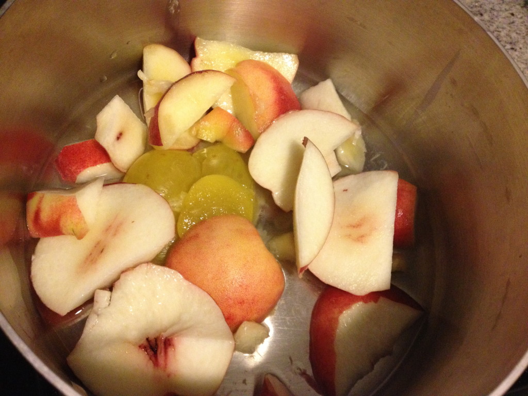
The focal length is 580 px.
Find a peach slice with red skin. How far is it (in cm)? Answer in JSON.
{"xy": [102, 246], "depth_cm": 22.2}
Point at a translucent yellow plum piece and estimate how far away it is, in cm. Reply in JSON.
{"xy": [166, 174], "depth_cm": 23.8}
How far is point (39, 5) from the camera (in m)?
0.22
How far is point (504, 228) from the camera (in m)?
0.23
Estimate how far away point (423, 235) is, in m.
0.27
